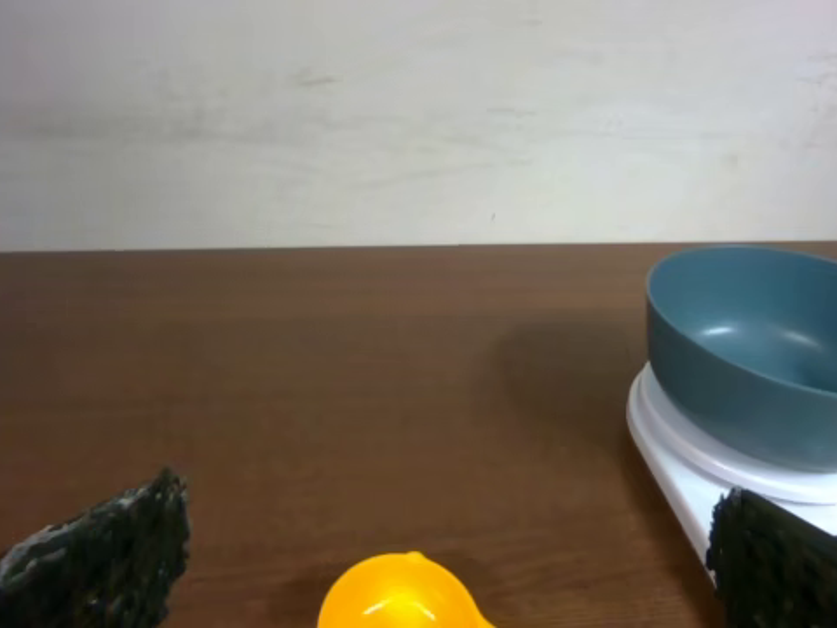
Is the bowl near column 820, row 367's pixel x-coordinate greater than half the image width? yes
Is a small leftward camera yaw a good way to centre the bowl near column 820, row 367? no
